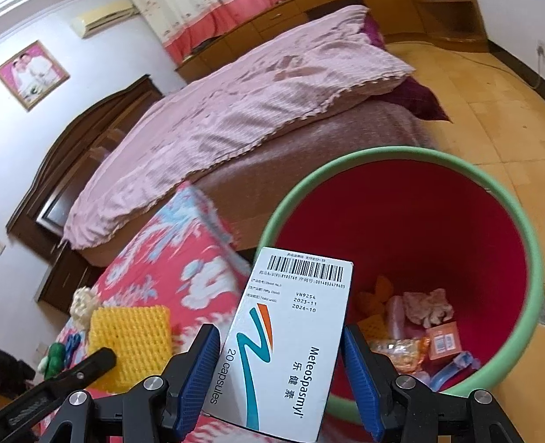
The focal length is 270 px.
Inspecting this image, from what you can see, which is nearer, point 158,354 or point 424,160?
point 158,354

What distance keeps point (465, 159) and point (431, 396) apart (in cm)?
106.1

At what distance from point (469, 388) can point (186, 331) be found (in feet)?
0.718

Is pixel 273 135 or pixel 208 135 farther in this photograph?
pixel 208 135

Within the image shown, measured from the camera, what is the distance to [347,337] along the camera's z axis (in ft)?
0.321

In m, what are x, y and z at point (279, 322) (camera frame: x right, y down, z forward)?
(0.003, 0.041, 0.106)

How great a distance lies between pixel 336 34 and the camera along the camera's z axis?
845 millimetres

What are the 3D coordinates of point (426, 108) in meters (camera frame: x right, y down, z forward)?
(0.327, -0.259, 0.489)

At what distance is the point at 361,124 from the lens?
19.91 inches

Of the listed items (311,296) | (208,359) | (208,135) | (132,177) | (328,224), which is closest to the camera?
(208,359)

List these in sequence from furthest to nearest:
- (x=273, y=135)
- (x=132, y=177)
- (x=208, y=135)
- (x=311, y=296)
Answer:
(x=132, y=177) > (x=208, y=135) > (x=273, y=135) > (x=311, y=296)

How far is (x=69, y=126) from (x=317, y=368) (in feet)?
8.310

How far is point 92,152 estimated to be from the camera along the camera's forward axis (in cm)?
186.5

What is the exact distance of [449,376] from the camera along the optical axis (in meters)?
0.252

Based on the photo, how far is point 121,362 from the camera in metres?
0.173

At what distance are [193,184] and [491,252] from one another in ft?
2.346

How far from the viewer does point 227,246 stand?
332mm

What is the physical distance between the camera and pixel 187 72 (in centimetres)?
289.2

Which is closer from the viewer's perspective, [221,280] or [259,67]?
[221,280]

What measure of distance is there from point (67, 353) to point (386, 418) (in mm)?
513

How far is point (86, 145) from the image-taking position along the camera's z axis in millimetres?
1868

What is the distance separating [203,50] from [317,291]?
10.973ft

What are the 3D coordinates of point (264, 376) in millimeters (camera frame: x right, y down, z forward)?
(-3, 58, 91)
